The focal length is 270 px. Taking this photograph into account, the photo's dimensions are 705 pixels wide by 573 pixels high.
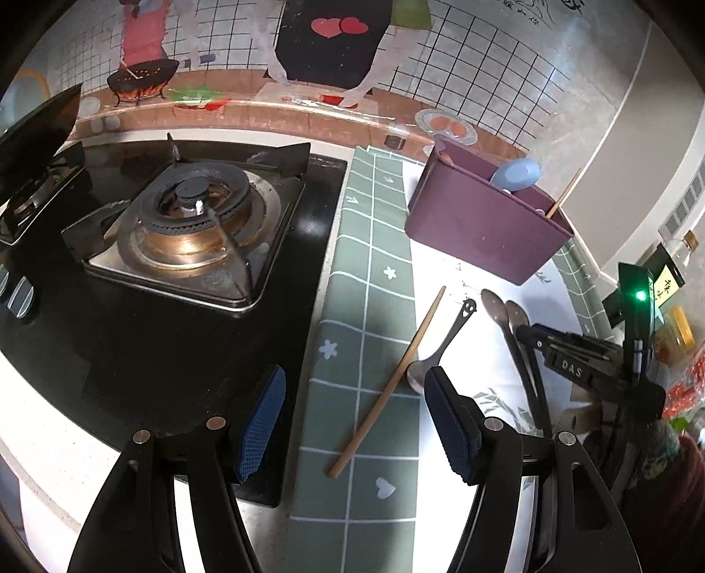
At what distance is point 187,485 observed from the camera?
0.377ft

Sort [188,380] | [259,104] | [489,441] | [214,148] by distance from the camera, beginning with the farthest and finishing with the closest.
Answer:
1. [259,104]
2. [214,148]
3. [188,380]
4. [489,441]

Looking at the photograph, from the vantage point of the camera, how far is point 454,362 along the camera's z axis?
21.9 cm

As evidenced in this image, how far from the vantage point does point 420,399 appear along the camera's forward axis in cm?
19.2

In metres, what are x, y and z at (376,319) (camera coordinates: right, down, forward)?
(0.018, 0.018, 0.223)

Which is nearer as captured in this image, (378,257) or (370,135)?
(378,257)

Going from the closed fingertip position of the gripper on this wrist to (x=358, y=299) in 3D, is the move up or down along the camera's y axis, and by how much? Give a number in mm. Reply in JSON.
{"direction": "up", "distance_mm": 33}

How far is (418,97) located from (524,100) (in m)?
0.19

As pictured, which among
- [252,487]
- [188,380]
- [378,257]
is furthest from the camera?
[378,257]

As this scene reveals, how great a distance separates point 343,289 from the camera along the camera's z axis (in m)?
0.23

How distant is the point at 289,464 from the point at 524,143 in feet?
1.89

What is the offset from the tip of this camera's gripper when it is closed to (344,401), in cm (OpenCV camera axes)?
(-0.6, 3.6, 4.6)

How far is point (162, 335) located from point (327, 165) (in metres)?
0.30

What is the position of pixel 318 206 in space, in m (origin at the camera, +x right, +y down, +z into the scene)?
(-0.039, -0.101, 0.288)

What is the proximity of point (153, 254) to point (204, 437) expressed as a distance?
20.6 centimetres

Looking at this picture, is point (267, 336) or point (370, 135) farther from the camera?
point (370, 135)

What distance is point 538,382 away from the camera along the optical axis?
22.6 centimetres

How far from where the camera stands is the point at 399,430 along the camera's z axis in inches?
6.87

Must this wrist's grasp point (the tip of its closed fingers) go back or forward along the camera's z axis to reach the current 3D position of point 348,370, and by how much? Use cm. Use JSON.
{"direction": "forward", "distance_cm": 6.0}

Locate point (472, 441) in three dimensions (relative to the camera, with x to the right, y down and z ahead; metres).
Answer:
(0.035, 0.042, 0.066)

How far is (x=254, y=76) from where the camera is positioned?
0.32m

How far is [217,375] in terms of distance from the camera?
0.16m

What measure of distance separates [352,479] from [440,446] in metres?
0.07

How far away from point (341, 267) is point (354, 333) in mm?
65

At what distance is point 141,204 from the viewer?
7.45 inches

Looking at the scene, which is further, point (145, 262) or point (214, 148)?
point (214, 148)

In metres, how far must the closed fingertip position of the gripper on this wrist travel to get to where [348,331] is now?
0.08
